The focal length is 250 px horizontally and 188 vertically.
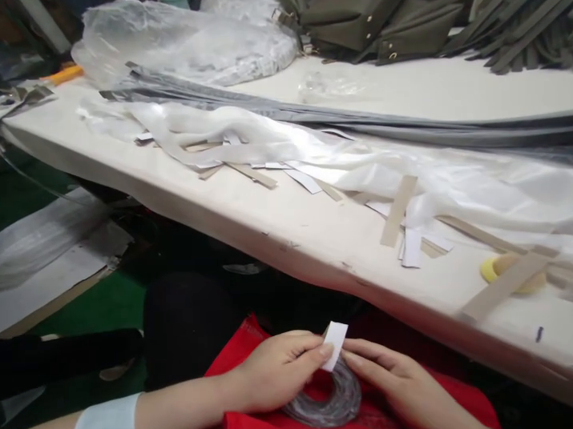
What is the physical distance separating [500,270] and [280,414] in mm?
329

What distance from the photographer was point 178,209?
0.489 m

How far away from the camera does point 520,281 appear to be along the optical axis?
1.017 ft

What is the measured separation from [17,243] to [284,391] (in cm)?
145.7

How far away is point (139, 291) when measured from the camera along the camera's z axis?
0.978 meters

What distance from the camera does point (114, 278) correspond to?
102.3 cm

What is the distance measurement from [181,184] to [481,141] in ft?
1.755

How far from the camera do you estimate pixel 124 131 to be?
56.5cm

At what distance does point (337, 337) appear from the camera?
0.859 ft

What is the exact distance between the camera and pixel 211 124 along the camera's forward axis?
1.622 feet

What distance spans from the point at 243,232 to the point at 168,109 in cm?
40.1

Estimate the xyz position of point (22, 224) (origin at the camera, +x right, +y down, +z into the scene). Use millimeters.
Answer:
(-1209, 57, 1030)

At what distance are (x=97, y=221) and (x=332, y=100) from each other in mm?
1275

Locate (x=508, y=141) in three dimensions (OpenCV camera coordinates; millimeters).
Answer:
(371, -159, 495)

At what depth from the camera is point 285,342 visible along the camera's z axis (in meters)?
0.243

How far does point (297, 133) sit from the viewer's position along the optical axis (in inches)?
19.31

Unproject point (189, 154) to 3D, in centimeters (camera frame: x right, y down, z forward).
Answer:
(-18.3, -14.7, 47.4)

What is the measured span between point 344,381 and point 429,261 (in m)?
0.219
